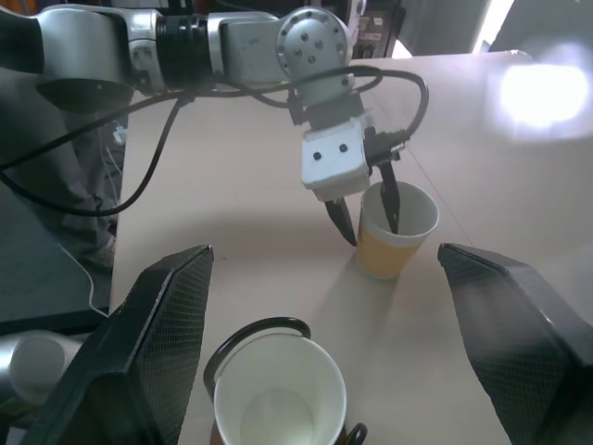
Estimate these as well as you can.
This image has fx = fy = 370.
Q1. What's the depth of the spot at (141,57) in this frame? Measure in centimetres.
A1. 27.3 cm

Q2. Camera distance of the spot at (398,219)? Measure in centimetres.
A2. 36.0 cm

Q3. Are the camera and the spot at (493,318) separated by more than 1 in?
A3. yep

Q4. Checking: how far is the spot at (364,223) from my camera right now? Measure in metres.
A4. 0.337 m

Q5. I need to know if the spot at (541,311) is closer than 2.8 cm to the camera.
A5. nope

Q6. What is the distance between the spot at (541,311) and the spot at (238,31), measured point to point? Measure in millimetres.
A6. 273 mm

